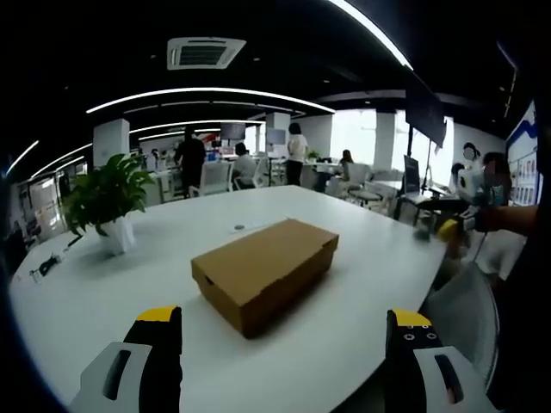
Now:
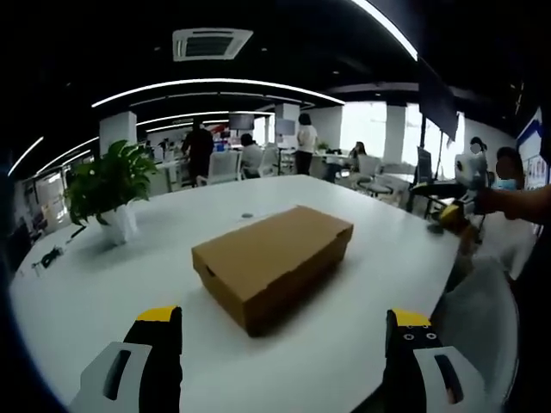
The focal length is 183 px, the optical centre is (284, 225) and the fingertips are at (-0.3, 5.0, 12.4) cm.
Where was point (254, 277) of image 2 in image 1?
[248, 284]
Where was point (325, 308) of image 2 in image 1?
[315, 312]
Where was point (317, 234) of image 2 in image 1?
[305, 245]
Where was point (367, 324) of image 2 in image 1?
[357, 329]
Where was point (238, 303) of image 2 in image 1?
[234, 307]
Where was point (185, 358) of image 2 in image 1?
[185, 358]
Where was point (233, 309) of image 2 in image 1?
[230, 314]
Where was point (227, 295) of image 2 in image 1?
[225, 301]
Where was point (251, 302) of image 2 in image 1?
[247, 306]
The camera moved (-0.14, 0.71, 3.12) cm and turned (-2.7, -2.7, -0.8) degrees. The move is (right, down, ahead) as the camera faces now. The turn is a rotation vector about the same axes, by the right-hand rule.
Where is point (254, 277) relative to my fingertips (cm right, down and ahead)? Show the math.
Same point in image 1: (248, 284)
Lens distortion: small
Corrected for the turn = (248, 284) rotated by (2.7, 2.7, 0.8) degrees = (257, 274)
Parallax in x = 257 - 254 = 3 px, too small to triangulate
Depth ≈ 23.5 cm
Right of the camera ≈ -4.1 cm
Down from the camera ≈ 7.0 cm
From the fingertips = (right, down, depth) - fingertips = (-4.1, 7.0, 23.5) - (-0.3, 5.0, 12.4) = (-3.8, 2.0, 11.1) cm
Between the fingers? no
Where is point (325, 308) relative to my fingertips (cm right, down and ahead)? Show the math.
Same point in image 1: (315, 312)
Lens distortion: small
Corrected for the turn = (315, 312) rotated by (2.7, 2.7, 0.8) degrees = (322, 303)
Parallax in y = 303 - 308 = -5 px, too small to triangulate
Depth ≈ 29.5 cm
Right of the camera ≈ 7.3 cm
Down from the camera ≈ 14.7 cm
From the fingertips = (right, down, depth) - fingertips = (7.3, 14.7, 29.5) - (-0.3, 5.0, 12.4) = (7.6, 9.7, 17.1) cm
Between the fingers? no
